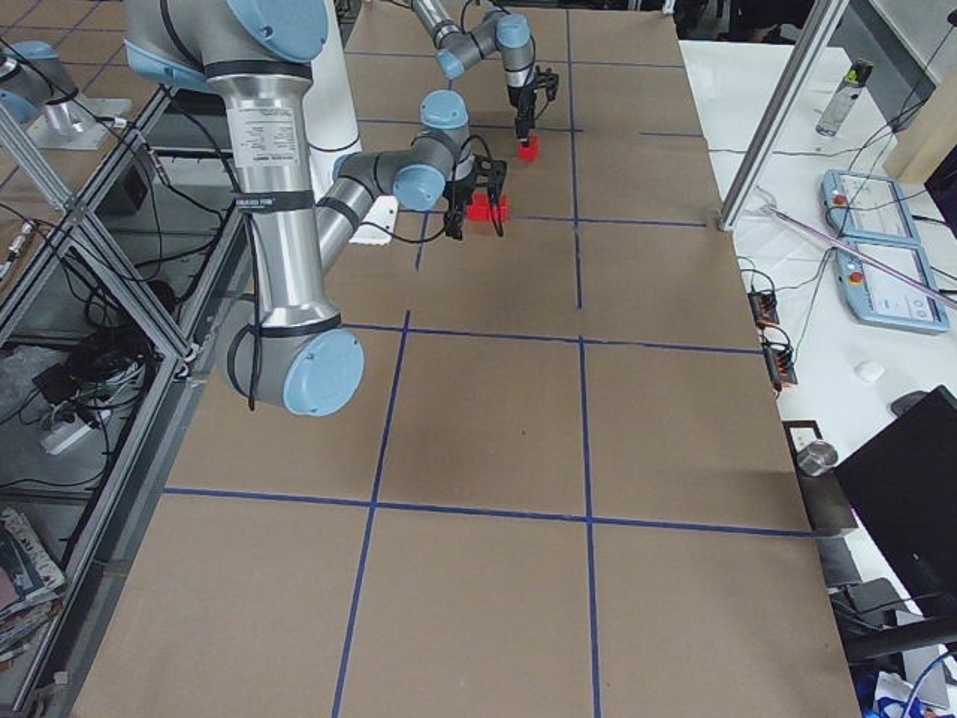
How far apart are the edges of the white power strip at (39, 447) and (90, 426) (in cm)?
17.2
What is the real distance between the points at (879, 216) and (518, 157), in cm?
122.4
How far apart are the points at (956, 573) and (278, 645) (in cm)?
102.9
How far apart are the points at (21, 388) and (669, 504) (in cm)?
220.1
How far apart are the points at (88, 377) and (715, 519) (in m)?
2.074
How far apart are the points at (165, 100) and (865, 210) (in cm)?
238.8
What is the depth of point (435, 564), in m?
0.960
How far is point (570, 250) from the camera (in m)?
1.399
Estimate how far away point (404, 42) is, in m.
2.005
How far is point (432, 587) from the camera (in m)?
0.940
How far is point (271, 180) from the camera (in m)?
0.633
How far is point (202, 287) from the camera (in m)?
2.276
